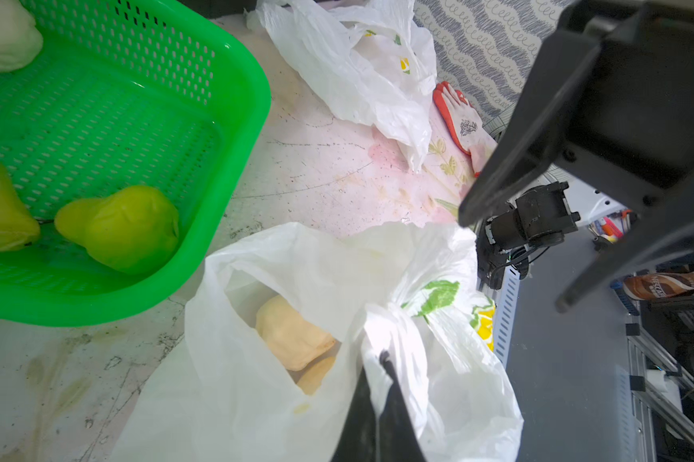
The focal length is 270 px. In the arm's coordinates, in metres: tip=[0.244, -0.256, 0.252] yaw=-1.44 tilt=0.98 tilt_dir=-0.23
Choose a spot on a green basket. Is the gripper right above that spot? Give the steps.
Green basket: pixel (139, 100)
Where the gripper would land: (274, 361)
Error right in the picture ~ -0.179 m
Error up in the picture ~ 0.245 m
Picture right, in the arm's axes = (cos(yaw), sin(yaw)) = (cos(-1.44), sin(-1.44)) = (0.130, -0.991)
Picture up, in the arm's axes = (-sin(yaw), cos(yaw)) = (0.991, 0.130)
Move = error right * picture right + error up * picture up = -0.179 * (0.130, -0.991) + 0.245 * (0.991, 0.130) = (0.220, 0.209) m
Target = tip + move = (0.244, -0.256) + (0.220, 0.209) = (0.464, -0.047) m
Distance to move = sqrt(0.220**2 + 0.209**2) = 0.303 m
Lined up (within 0.02 m)? 0.303 >= 0.02, so no
